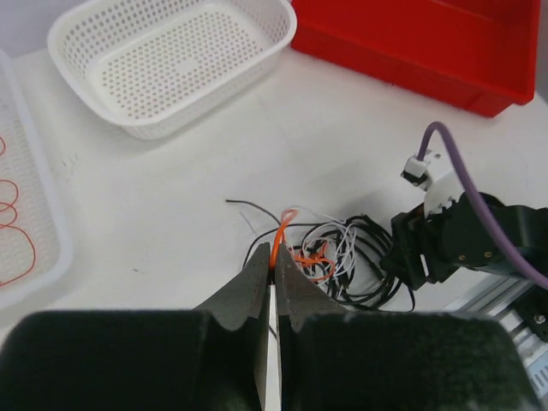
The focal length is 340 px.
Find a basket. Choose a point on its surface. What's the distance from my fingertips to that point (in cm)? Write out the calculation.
Where the fingertips would meet: pixel (272, 249), depth ≈ 14.9 cm
Basket: pixel (151, 64), depth ≈ 58.0 cm
Ahead = object depth − fingertip depth = 58.0 − 14.9 = 43.1 cm
Right of the fingertips ≈ -21.5 cm
Down from the fingertips ≈ -27.1 cm
Distance = √(ahead² + right² + down²) = √(43.1² + (-21.5)² + (-27.1)²) = 55.3 cm
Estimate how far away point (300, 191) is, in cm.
53.7
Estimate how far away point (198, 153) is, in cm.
53.9
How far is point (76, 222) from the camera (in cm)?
48.4
